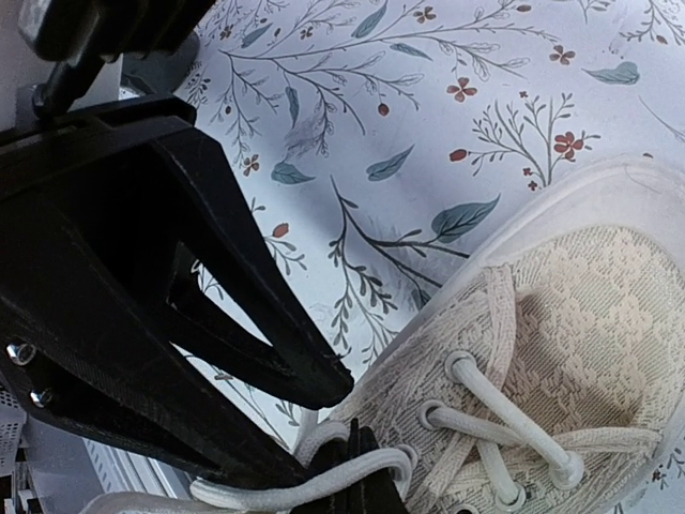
Q1. The shoe at (578, 321) and the spot at (181, 404): which of them is farther from the lens?
A1. The shoe at (578, 321)

Q2. Find the depth of the spot at (310, 169).
A2. Roughly 0.194 metres

Q3. The spot at (634, 80) or the spot at (383, 106): which one is nearer the camera?
A3. The spot at (634, 80)

Q4. The spot at (246, 119): more than 0.1 metres from the lens or not?
A4. Yep

Q5. So how far is the spot at (246, 119) from the spot at (310, 169)?
A5. Roughly 0.077 metres

Q6. What depth would a depth sensor at the camera report for the spot at (258, 39)?
A6. Roughly 0.249 metres

